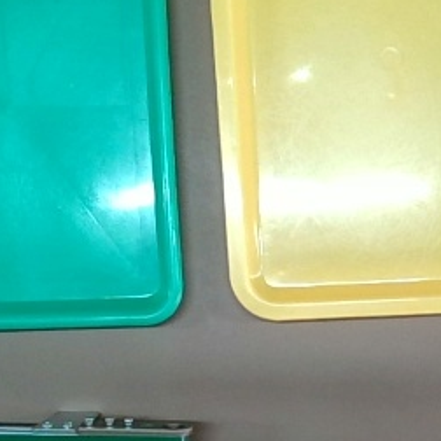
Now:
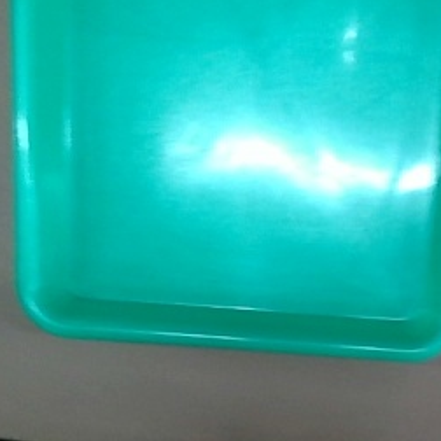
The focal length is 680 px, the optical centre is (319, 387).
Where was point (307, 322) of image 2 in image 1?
[75, 305]
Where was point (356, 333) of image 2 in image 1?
[110, 308]
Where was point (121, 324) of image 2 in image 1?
out of view
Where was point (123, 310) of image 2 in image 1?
out of view
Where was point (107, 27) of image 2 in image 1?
out of view
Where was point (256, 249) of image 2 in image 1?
[32, 255]
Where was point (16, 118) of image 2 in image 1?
out of view
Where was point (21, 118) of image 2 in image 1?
out of view
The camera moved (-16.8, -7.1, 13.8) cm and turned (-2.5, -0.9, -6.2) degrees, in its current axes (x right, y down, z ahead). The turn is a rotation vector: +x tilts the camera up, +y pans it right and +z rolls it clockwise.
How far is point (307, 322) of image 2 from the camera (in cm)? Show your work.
Same point in image 1: (75, 305)
Lens distortion: small
Corrected for the turn = (75, 305) rotated by (2.5, 0.9, 6.2) degrees = (97, 250)
Parallax in x = 97 - 307 = -210 px
Pixels from centre = 97 - 319 = -222 px
Depth = (focal length * move right - pixels from centre * move ahead) / parallax = (680 * (-16.8) - (-222) * 13.8) / (-210) = (-11424 - (-3063.6)) / (-210) = -8360.4 / (-210) = 39.8 cm
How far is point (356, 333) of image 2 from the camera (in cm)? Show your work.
Same point in image 1: (110, 308)
Lens distortion: small
Corrected for the turn = (110, 308) rotated by (2.5, 0.9, 6.2) degrees = (132, 257)
Parallax in x = 132 - 356 = -224 px
Pixels from centre = 132 - 319 = -187 px
Depth = (focal length * move right - pixels from centre * move ahead) / parallax = (680 * (-16.8) - (-187) * 13.8) / (-224) = (-11424 - (-2580.6)) / (-224) = -8843.4 / (-224) = 39.5 cm
